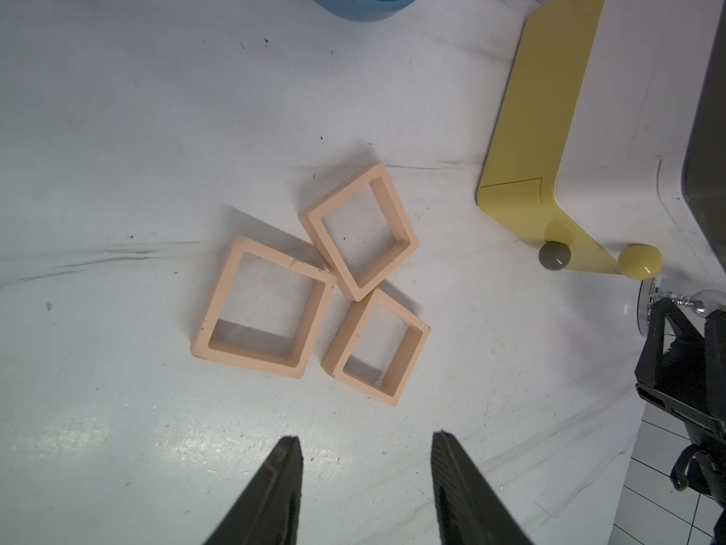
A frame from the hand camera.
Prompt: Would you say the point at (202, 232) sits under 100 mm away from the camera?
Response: No

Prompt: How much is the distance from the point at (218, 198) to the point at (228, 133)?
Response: 36 mm

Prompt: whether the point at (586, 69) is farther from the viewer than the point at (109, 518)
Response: Yes

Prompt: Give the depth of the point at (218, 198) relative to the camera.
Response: 180 mm

